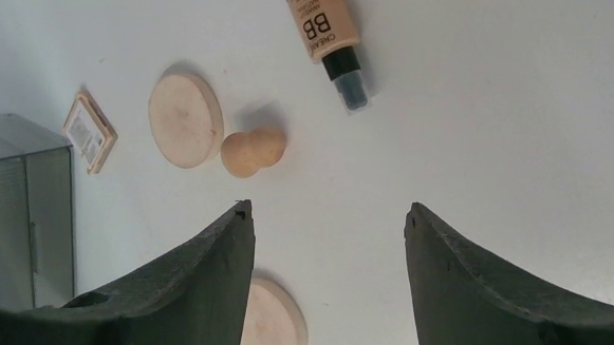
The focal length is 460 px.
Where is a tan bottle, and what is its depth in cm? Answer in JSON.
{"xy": [329, 33], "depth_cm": 29.8}
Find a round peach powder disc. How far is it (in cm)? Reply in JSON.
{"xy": [276, 337], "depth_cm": 41.3}
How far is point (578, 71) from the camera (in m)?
0.26
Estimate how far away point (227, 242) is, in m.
0.11
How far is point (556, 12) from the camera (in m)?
0.25
